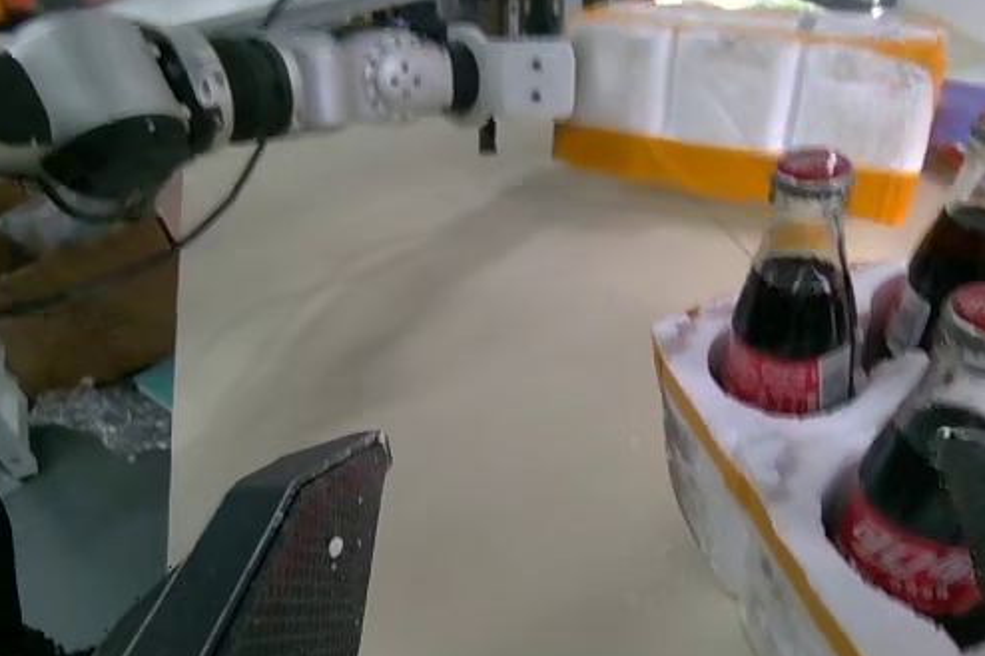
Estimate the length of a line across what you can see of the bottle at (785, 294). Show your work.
True span ≈ 8.6 cm
Edge pixels: (785, 154), (785, 413)
Span in pixels = 413 − 154 = 259 px
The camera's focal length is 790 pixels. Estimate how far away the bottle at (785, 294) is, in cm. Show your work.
Distance = focal length × true span / span in pixels = 790 × 8.6 / 259 = 26.2 cm
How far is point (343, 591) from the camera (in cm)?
8.4
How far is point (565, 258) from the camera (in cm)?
53.7
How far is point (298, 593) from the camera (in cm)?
7.1
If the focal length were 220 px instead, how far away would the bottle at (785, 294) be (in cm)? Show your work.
Distance = focal length × true span / span in pixels = 220 × 8.6 / 259 = 7.3 cm
